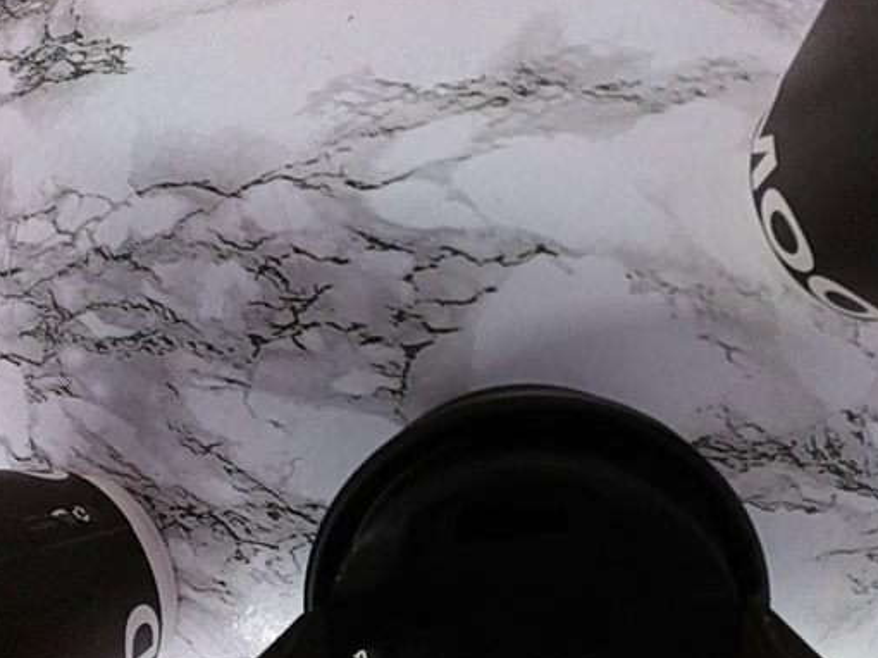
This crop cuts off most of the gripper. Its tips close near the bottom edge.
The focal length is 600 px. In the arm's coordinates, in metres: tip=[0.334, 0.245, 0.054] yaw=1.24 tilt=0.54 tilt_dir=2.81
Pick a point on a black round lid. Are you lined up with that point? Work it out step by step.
Black round lid: at (534, 572)
Spot straight below the gripper: (532, 646)
Error right in the image ≈ 0.000 m
Error up in the image ≈ 0.015 m
Image right, in the arm's axes = (cos(yaw), sin(yaw)) = (cos(1.24), sin(1.24)) = (0.325, 0.946)
Image up, in the arm's axes = (-sin(yaw), cos(yaw)) = (-0.946, 0.325)
Move = error right × image right + error up × image up = 0.000 × (0.325, 0.946) + 0.015 × (-0.946, 0.325) = (-0.014, 0.005) m
New position = tip + move = (0.334, 0.245) + (-0.014, 0.005) = (0.320, 0.250) m
Distance to move = √((-0.014)² + 0.005²) = 0.015 m
Lined up (within 0.02 m)? 0.015 < 0.02, so yes
